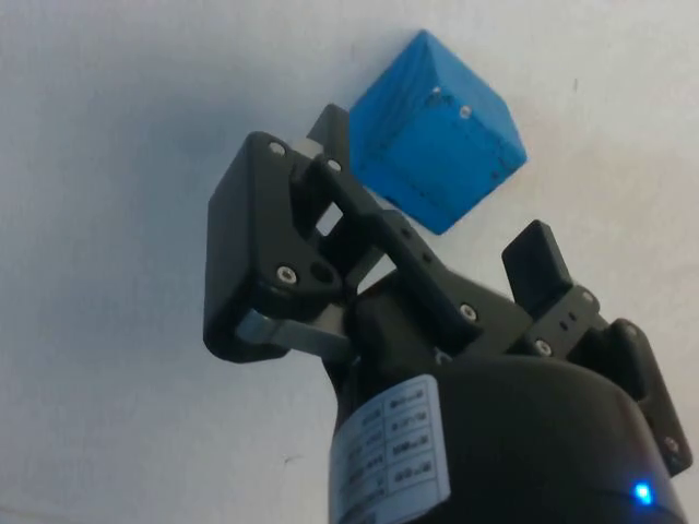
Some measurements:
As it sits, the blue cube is 5.3 cm tall.
